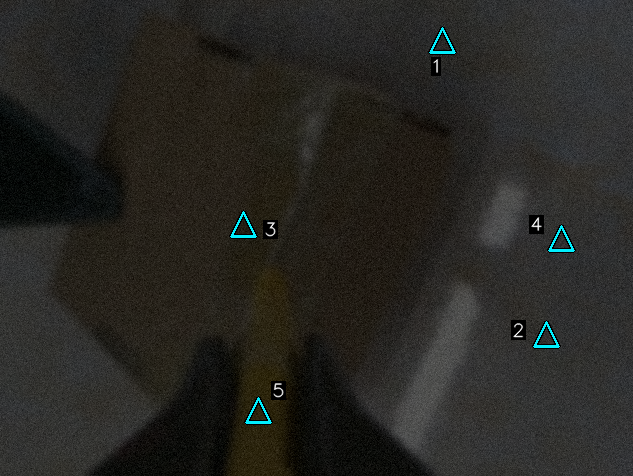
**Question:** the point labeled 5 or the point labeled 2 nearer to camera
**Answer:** the point labeled 5

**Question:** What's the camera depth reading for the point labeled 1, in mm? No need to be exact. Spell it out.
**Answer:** two hundred seventy-eight millimetres

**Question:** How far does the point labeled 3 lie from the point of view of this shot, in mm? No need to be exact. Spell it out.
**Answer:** two hundred twenty-six millimetres

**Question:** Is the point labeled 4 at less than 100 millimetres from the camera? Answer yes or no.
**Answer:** no

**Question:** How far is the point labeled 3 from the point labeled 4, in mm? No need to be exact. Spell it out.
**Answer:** one hundred sixteen millimetres

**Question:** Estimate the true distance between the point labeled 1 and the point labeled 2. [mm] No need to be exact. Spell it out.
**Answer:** one hundred fourteen millimetres

